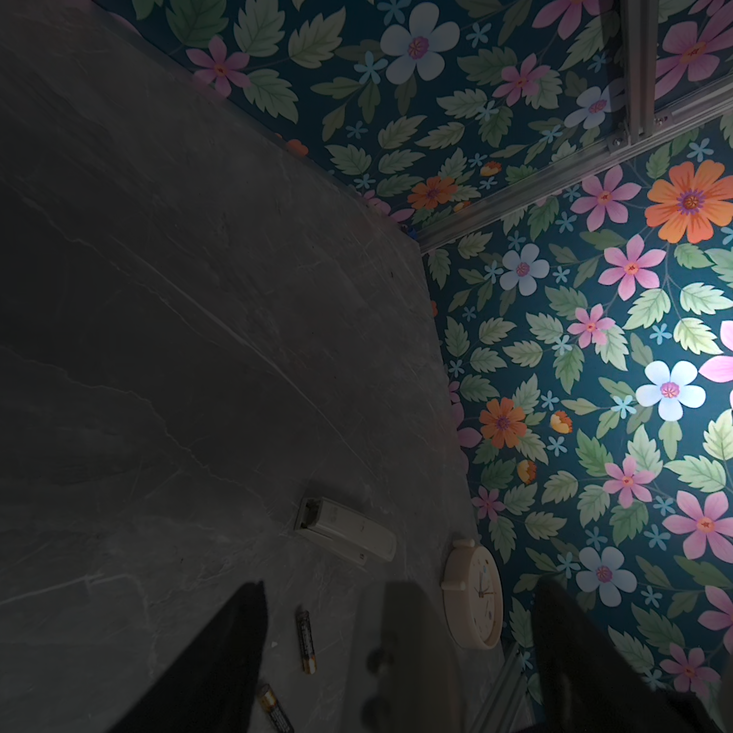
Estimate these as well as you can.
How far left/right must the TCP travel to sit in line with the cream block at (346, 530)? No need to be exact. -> 5 cm to the left
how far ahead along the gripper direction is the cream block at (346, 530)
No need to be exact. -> 21 cm
